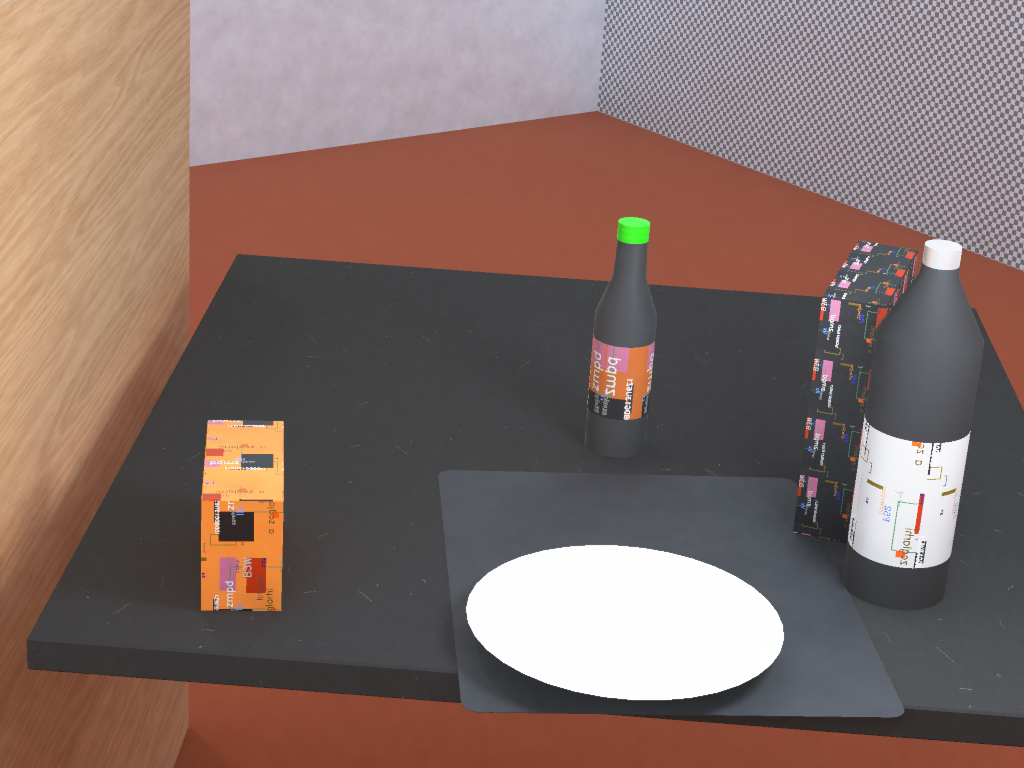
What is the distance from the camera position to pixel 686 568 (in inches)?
68.53

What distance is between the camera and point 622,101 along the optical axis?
584.8 centimetres

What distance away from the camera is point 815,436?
1822mm

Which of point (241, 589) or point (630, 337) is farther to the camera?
point (630, 337)

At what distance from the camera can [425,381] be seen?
2146 mm

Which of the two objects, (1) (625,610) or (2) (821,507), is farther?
(2) (821,507)

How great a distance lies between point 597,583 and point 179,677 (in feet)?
1.180

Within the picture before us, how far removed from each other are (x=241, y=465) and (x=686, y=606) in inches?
15.25

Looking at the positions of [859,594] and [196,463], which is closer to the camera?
[859,594]

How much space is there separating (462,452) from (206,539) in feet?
1.322

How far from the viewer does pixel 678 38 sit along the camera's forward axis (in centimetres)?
561.0

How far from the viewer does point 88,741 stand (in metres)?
2.137

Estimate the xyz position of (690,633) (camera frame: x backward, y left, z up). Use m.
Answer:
(-1.667, -0.145, -0.203)

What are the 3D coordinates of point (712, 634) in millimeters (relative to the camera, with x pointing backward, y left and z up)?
(-1667, -163, -204)

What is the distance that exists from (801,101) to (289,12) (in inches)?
52.43

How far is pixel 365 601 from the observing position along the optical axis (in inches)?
66.65

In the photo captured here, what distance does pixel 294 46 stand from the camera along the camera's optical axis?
5.243 meters
